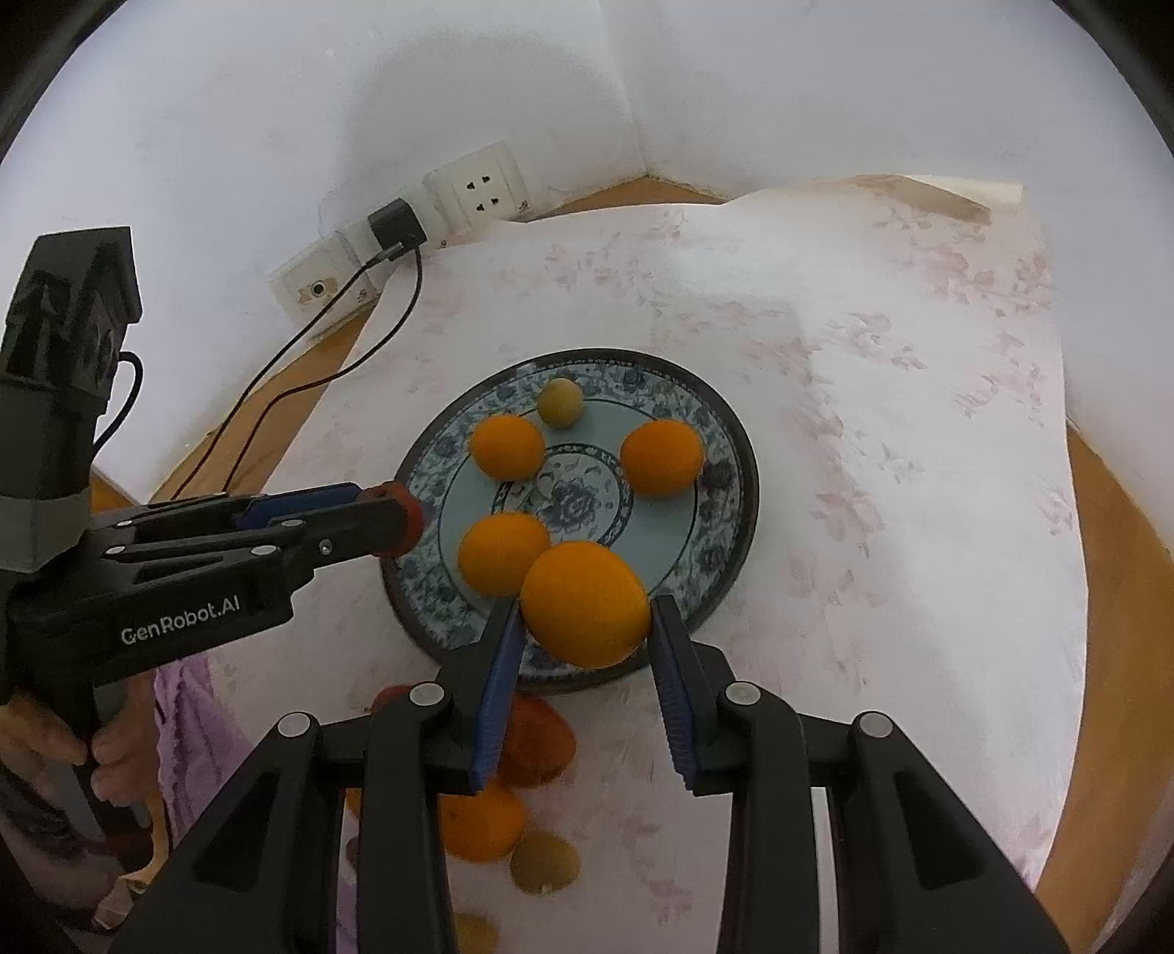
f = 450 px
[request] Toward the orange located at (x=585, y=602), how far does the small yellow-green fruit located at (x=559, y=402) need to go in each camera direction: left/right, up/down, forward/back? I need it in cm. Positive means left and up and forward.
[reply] [-1.4, -7.1, -11.1]
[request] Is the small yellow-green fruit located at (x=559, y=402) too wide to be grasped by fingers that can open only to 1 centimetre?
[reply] yes
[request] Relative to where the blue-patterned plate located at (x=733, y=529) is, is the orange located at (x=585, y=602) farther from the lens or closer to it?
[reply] closer
